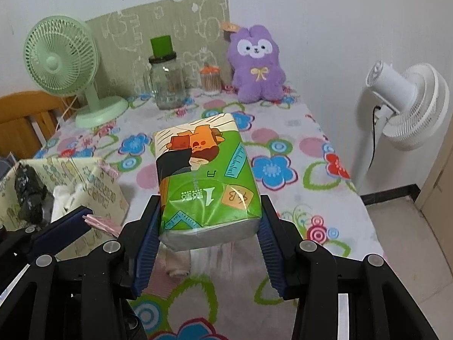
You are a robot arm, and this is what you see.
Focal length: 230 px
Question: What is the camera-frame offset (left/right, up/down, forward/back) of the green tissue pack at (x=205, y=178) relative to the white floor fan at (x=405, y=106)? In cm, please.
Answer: left: 57.2 centimetres, down: 12.2 centimetres and back: 38.3 centimetres

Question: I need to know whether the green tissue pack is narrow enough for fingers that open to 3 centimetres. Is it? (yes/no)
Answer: no

